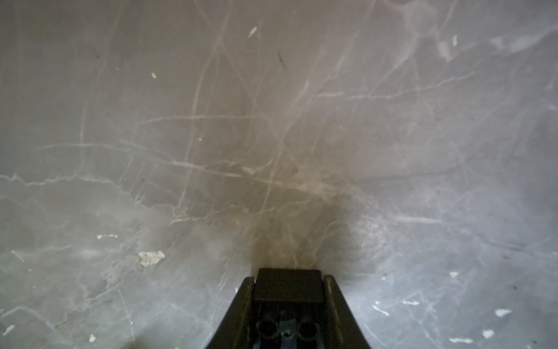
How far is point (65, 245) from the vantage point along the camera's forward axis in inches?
4.49

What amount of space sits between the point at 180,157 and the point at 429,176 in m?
0.119

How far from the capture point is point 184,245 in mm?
107

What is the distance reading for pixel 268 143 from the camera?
9.3cm

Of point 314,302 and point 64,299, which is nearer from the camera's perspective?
point 314,302

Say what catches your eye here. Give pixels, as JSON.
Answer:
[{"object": "black brick", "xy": [288, 288]}]

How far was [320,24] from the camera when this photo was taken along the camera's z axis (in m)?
0.082

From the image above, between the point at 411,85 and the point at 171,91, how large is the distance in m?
0.108

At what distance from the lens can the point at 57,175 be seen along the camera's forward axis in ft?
0.348

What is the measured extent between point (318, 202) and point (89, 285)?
5.70 inches

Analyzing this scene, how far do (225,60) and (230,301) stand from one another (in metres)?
0.117

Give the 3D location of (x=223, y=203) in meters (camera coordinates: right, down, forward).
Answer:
(-0.031, 0.013, 0.100)

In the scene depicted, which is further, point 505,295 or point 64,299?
point 64,299

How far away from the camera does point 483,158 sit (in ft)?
0.282

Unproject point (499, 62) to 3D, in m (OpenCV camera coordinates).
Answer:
(0.086, -0.043, 0.079)

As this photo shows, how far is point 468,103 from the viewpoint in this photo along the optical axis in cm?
8.3

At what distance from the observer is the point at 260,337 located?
0.078 m

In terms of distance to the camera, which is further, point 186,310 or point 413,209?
point 186,310
